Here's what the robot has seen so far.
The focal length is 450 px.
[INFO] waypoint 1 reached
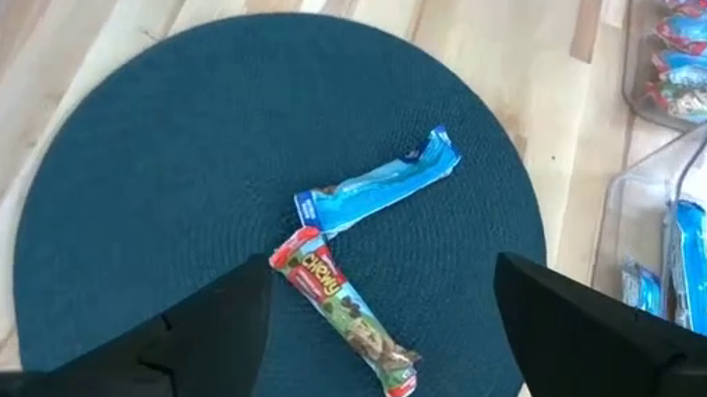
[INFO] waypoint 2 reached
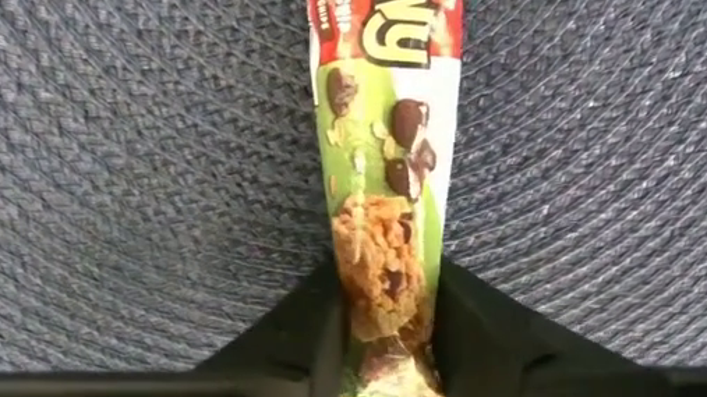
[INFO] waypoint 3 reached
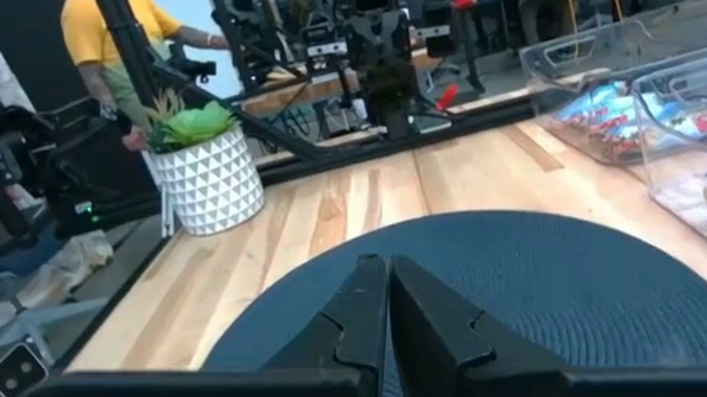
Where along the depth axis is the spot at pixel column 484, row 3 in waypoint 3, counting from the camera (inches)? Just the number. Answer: 158.4
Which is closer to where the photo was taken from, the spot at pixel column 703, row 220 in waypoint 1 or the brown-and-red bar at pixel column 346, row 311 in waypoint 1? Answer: brown-and-red bar at pixel column 346, row 311 in waypoint 1
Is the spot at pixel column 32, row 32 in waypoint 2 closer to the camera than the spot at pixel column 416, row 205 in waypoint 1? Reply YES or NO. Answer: YES
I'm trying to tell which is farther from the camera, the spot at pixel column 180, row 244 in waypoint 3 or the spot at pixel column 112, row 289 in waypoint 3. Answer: spot at pixel column 112, row 289 in waypoint 3
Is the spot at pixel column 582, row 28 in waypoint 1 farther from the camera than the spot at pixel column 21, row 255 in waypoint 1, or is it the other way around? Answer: spot at pixel column 582, row 28 in waypoint 1
